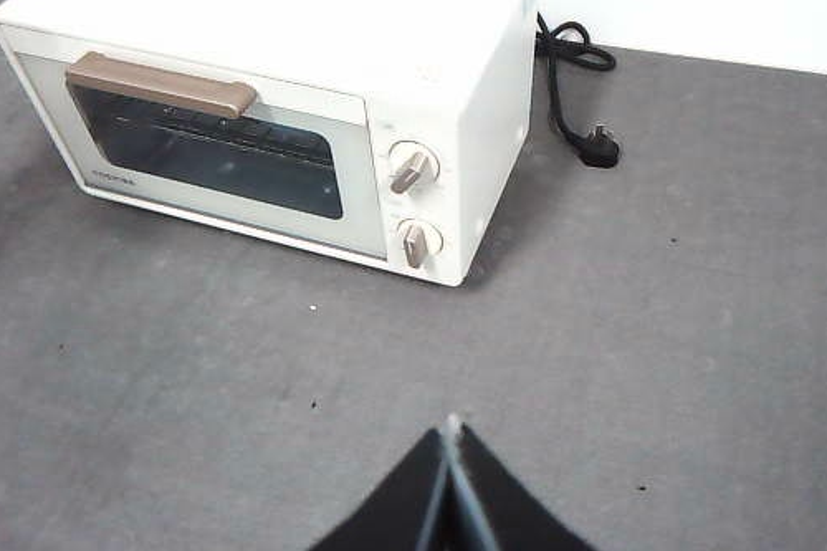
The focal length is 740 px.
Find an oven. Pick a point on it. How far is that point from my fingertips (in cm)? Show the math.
Where the fingertips would meet: pixel (454, 444), depth: about 13.4 cm
Oven: pixel (291, 20), depth: about 52.0 cm
Forward = object depth - fingertip depth = 52.0 - 13.4 = 38.6 cm
Right of the fingertips: about -11.3 cm
Down from the fingertips: about -22.0 cm
Straight-line distance = sqrt(forward^2 + right^2 + down^2) = sqrt(38.6^2 + (-11.3)^2 + (-22.0)^2) = 45.8 cm
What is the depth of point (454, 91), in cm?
47.3
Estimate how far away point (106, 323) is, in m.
0.61
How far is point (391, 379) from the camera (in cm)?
57.8
